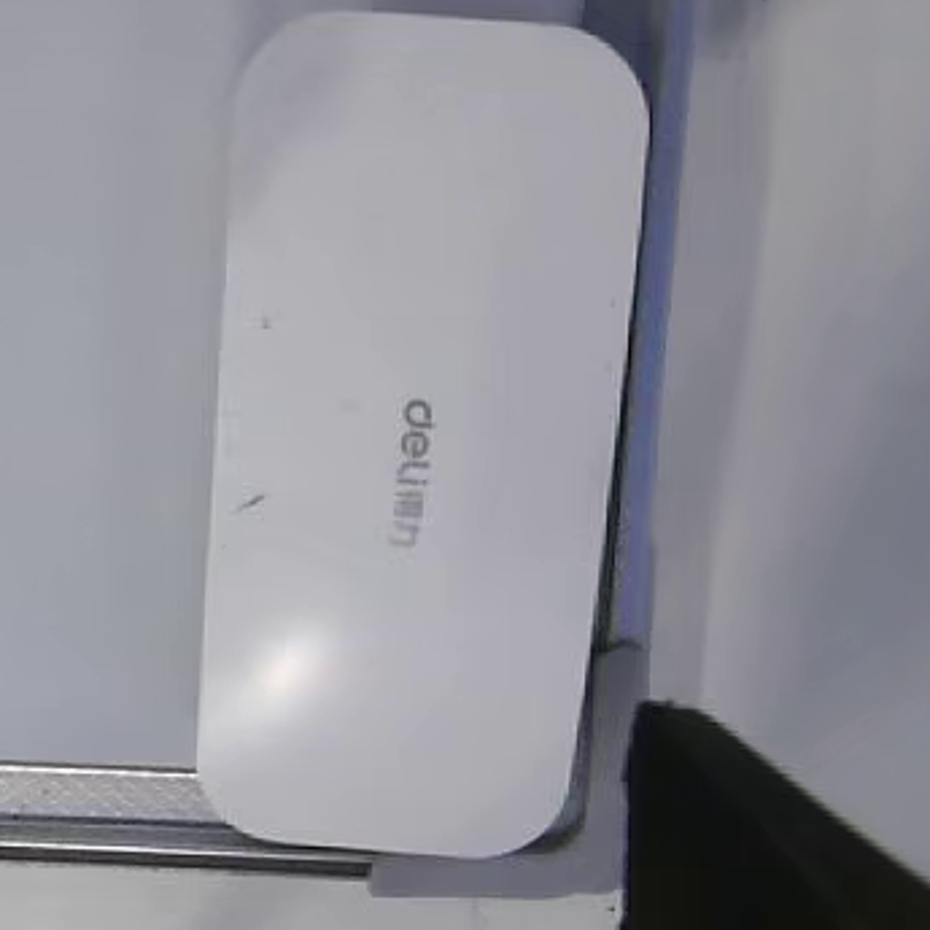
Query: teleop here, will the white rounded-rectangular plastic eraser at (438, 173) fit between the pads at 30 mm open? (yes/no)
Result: No
